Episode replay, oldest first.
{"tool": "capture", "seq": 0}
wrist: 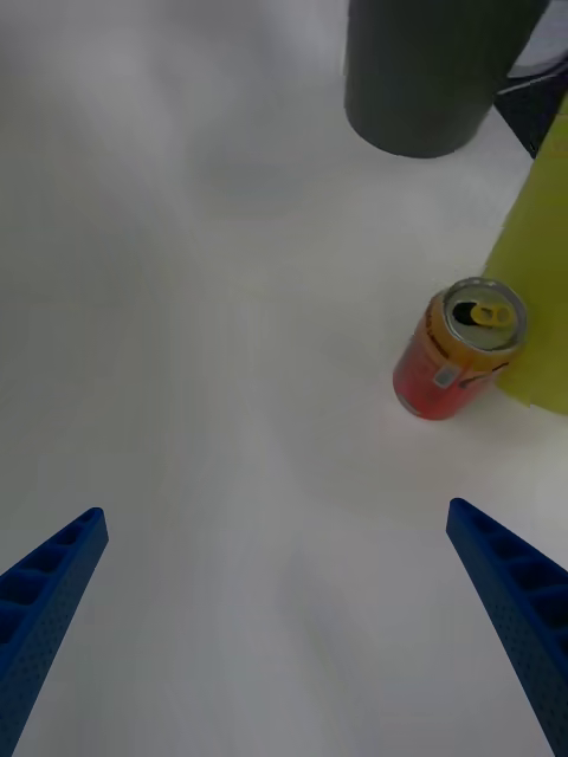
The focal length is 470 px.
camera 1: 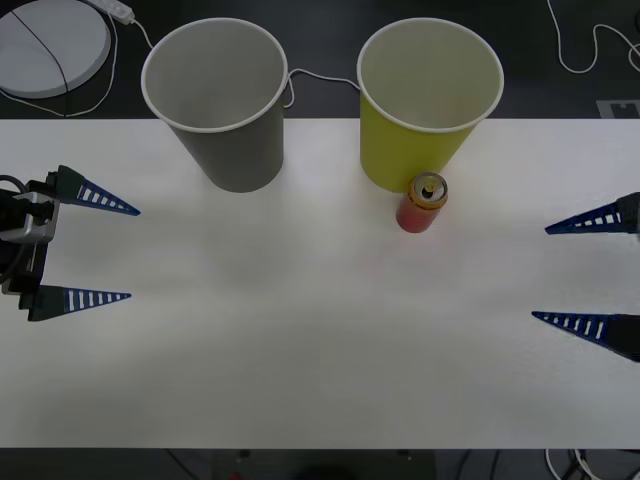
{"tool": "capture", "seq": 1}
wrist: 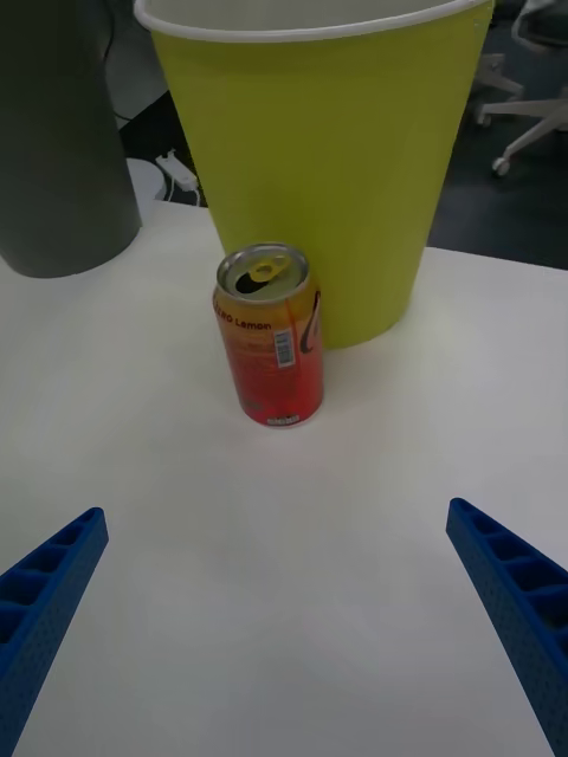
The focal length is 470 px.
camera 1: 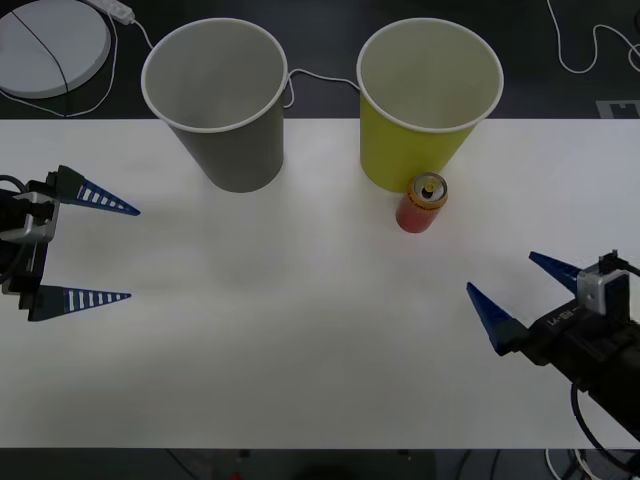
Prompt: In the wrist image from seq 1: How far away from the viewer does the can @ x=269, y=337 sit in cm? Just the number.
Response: 26.2

